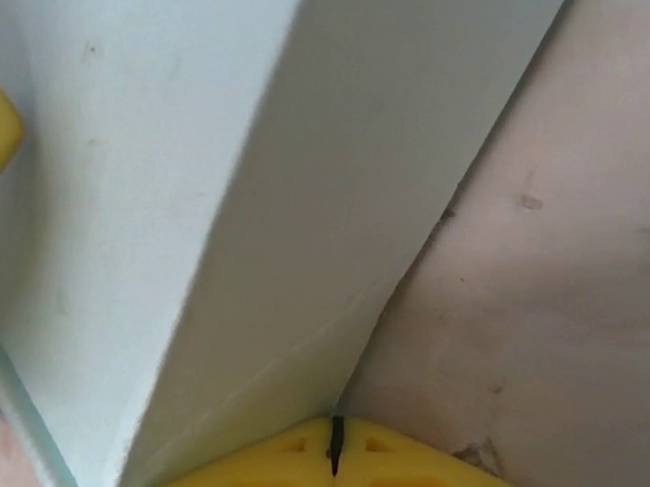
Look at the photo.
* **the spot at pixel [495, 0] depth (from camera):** 61 millimetres
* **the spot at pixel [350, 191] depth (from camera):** 64 millimetres
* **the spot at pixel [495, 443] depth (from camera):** 78 millimetres
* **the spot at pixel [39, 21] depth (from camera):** 82 millimetres
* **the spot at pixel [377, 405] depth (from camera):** 90 millimetres
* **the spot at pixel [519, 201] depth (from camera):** 76 millimetres
